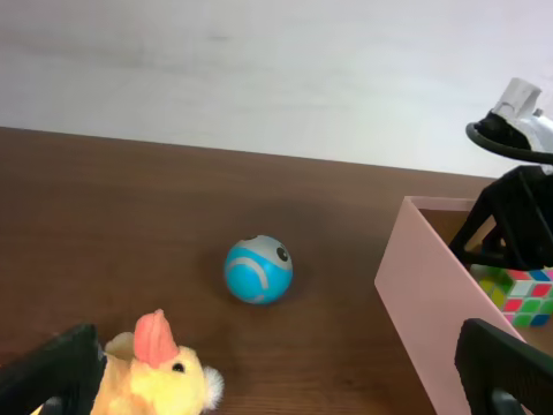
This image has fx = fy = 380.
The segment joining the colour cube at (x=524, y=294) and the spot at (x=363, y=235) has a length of 17.7 cm.
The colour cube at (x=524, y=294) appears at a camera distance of 31.4 cm.
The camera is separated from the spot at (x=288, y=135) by 61.5 cm.
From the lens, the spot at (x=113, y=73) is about 55.1 cm away.
